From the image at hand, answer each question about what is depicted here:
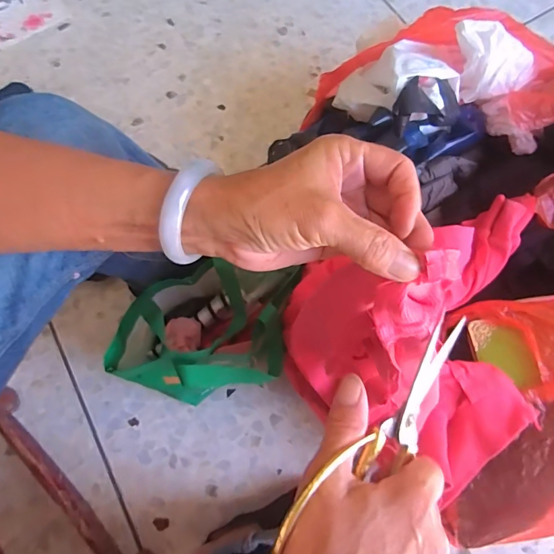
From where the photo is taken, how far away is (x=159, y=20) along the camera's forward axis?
91.2 centimetres

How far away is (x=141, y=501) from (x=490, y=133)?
0.771 m

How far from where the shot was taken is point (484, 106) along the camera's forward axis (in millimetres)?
571

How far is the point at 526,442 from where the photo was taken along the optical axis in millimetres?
503

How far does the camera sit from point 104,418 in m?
0.699

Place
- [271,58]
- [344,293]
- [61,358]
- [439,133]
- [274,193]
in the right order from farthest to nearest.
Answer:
[271,58], [61,358], [439,133], [344,293], [274,193]

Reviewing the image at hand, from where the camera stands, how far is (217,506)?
0.658 meters

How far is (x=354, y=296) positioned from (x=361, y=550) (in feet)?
0.465

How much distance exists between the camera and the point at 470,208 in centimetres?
58.3

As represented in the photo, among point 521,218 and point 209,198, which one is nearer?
point 209,198

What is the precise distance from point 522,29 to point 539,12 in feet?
1.717

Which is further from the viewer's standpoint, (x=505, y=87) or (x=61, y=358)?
(x=61, y=358)

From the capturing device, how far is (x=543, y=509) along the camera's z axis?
46.9cm

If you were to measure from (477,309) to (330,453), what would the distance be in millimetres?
391

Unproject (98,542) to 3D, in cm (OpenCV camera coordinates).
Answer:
(-23.7, 35.3, 60.6)

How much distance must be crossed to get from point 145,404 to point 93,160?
0.552m

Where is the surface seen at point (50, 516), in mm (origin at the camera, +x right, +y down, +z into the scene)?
(-336, 354, 676)

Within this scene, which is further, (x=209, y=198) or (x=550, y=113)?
(x=550, y=113)

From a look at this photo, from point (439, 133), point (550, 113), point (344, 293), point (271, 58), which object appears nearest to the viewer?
point (344, 293)

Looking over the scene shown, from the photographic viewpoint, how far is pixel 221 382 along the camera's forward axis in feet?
1.594

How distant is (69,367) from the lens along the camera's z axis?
0.710 meters

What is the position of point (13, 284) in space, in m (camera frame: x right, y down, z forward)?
(-0.188, 0.004, 0.311)

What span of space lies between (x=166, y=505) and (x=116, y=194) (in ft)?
1.933
